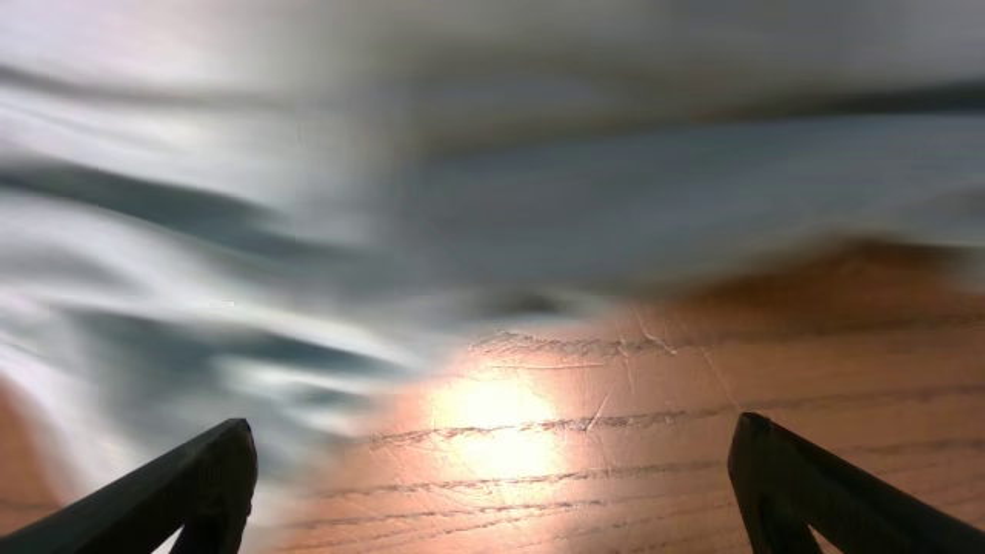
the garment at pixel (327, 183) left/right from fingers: Left: 4.6 cm.
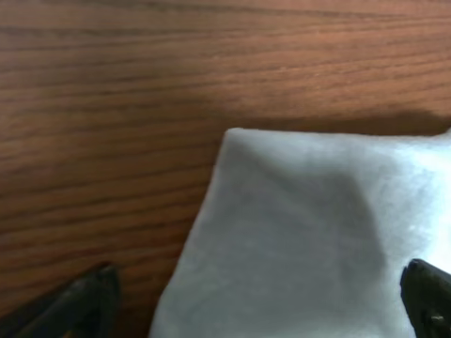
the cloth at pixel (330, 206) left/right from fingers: Right: 2.8 cm.
